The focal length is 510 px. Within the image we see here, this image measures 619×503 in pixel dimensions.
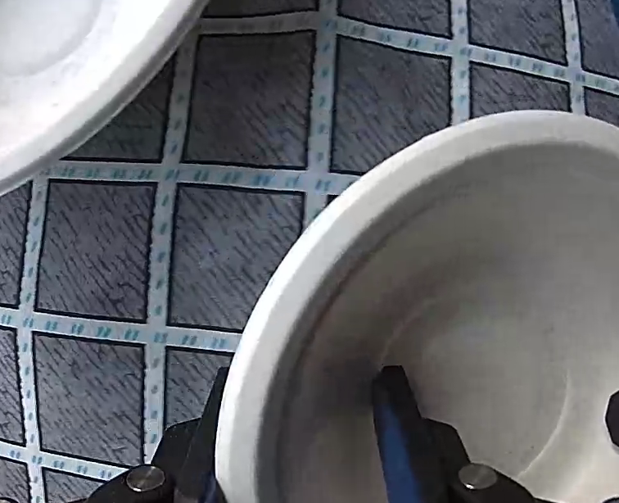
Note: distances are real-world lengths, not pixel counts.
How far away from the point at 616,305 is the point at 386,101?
100 millimetres

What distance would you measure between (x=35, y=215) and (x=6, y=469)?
4.00 inches

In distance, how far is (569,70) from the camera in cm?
17.0

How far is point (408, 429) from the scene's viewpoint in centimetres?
9.2

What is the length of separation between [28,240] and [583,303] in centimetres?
18.1

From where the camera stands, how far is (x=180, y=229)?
164 millimetres

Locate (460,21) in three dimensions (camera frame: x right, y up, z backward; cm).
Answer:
(5.6, 8.5, -16.9)

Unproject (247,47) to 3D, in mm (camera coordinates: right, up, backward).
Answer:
(-21, 70, -164)

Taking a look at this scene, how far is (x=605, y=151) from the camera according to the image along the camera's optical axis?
92 mm

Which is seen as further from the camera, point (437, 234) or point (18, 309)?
point (18, 309)

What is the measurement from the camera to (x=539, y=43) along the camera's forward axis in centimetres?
17.0

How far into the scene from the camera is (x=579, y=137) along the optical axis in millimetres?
91

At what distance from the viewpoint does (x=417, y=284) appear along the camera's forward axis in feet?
0.397

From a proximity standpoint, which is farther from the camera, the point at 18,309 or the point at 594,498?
the point at 18,309

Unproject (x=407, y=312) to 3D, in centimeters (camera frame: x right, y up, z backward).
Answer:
(2.4, -1.5, -12.3)

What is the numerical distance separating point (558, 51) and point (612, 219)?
0.096 m

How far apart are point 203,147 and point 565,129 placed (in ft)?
0.375

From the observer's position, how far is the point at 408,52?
0.550 feet

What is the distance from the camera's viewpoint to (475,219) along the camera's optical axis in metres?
0.115

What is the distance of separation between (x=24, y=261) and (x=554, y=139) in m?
0.170

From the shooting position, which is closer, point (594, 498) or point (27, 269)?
point (594, 498)
